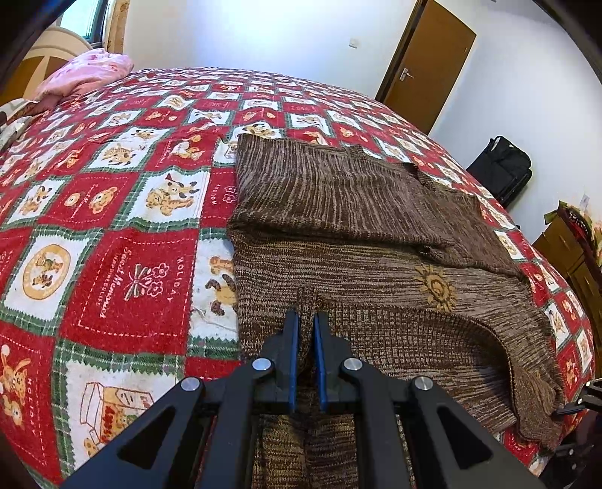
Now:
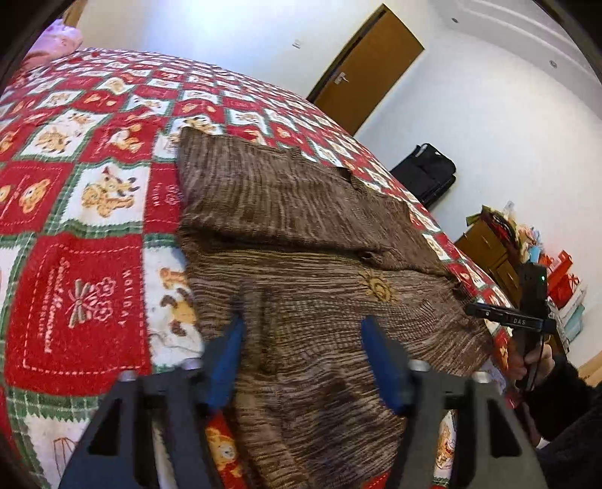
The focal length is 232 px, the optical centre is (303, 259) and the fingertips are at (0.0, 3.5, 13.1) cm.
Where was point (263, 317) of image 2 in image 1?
[301, 304]
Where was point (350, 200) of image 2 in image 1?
[413, 194]
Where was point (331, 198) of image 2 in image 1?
[392, 193]
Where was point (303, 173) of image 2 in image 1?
[363, 169]
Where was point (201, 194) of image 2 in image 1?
[252, 192]
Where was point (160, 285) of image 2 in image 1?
[209, 270]
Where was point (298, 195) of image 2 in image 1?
[355, 190]
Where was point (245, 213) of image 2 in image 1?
[294, 207]
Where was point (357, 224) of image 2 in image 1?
[418, 218]
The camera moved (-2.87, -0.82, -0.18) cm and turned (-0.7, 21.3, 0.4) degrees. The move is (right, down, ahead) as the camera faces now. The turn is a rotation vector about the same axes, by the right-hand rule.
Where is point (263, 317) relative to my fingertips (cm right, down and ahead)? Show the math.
Match in image 1: (301, 304)
Lens distortion: small
Without the rotation = (301, 304) rotated by (0.7, -21.3, -0.4) degrees = (211, 305)
Disparity in x = 211 − 263 = -52 px
Pixels from centre = 211 − 303 = -92 px
Depth = (focal length × move right − pixels from centre × move ahead) / disparity = (232 × (-2.87) − (-92) × (-0.18)) / (-52) = (-665.84 − 16.56) / (-52) = -682.4 / (-52) = 13.1 cm
Right of the camera = (x − centre x) × depth / focal length = (263 − 303) × 13.1 / 232 = -2.3 cm
Down from the camera = (y − centre y) × depth / focal length = (317 − 259) × 13.1 / 232 = 3.3 cm
From the fingertips = (right, down, depth) − fingertips = (-2.3, 3.3, 13.1) − (0.0, 3.5, 13.1) = (-2.3, -0.2, 0.0) cm
Would the fingertips close on that exact spot? maybe
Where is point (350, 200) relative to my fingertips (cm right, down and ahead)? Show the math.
Match in image 1: (413, 194)
Lens distortion: too large to triangulate
Depth ≈ 31.1 cm
Right of the camera ≈ 6.5 cm
Down from the camera ≈ -8.2 cm
From the fingertips = (right, down, depth) − fingertips = (6.5, -8.2, 31.1) − (0.0, 3.5, 13.1) = (6.5, -11.7, 18.0) cm
Would the fingertips close on that exact spot? no
